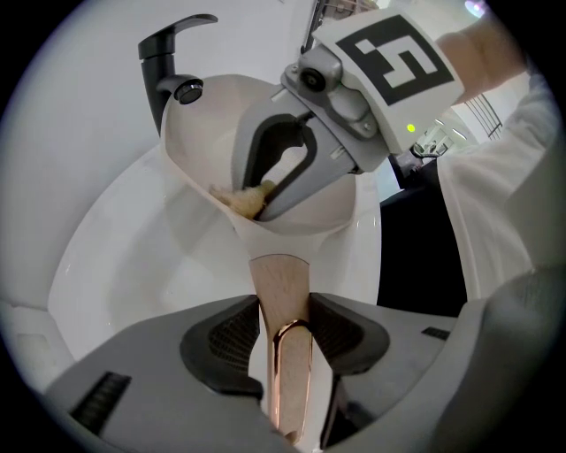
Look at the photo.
further back: the spot at <269, 287> or the spot at <353, 246> - The spot at <353, 246>
measured distance the spot at <290, 117> to the spot at <353, 246> - 17.4 cm
the spot at <244, 282> camera depth - 16.4 cm
the spot at <285, 325> z-depth - 8.1 cm
